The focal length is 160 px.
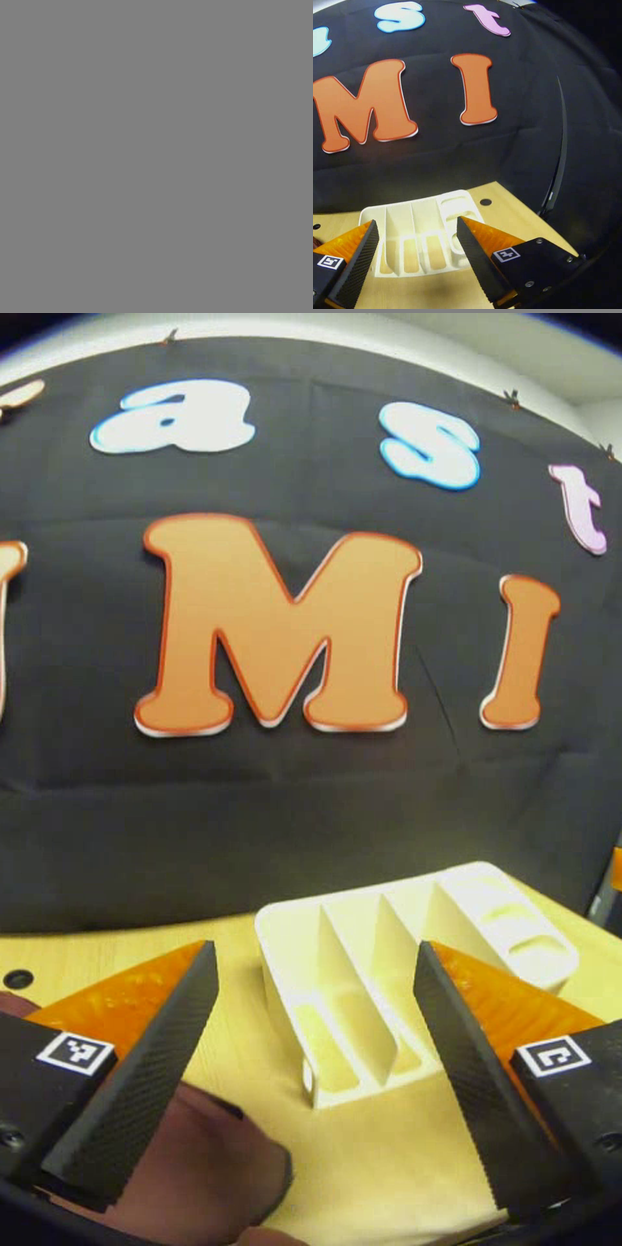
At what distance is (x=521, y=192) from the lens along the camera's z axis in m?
0.864

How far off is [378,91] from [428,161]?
0.315m

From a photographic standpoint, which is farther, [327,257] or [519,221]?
[519,221]

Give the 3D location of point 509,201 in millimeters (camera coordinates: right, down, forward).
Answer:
(201, 225, 651)

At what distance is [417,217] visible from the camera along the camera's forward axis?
1.395 ft

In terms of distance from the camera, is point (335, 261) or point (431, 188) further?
point (431, 188)

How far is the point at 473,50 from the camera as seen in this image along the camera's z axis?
17.47 inches

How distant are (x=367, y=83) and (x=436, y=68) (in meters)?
0.219

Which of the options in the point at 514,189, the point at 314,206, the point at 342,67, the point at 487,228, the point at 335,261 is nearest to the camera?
the point at 335,261

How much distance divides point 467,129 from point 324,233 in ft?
2.553

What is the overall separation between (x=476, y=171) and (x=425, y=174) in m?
0.226

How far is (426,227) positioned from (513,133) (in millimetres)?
534

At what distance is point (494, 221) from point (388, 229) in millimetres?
379

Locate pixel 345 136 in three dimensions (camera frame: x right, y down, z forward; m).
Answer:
(-0.371, -0.068, 0.367)

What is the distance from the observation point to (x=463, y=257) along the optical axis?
0.272 m

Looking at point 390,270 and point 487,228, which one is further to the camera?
point 390,270

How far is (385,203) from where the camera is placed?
565 millimetres

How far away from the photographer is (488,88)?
0.508 metres

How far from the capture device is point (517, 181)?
32.07 inches

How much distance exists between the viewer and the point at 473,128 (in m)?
0.543

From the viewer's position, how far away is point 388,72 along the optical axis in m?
0.355

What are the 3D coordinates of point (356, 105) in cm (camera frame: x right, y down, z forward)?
(-31.0, -17.4, 34.6)

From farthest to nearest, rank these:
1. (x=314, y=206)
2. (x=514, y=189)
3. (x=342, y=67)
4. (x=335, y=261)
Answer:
(x=514, y=189) > (x=314, y=206) > (x=342, y=67) > (x=335, y=261)
